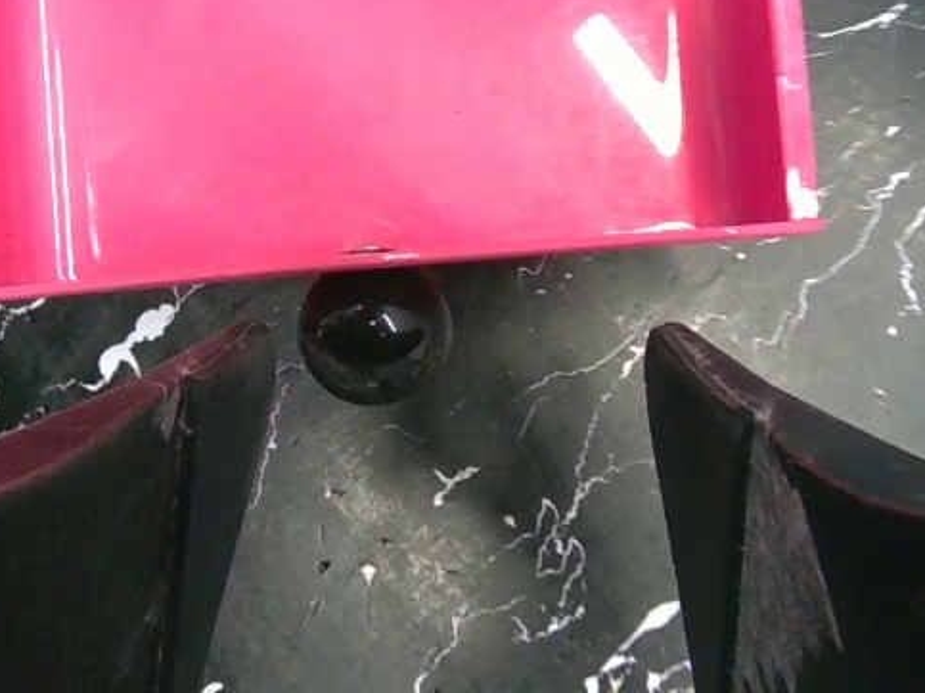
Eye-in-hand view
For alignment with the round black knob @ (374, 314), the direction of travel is left.
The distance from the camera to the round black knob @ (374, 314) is 7 inches.
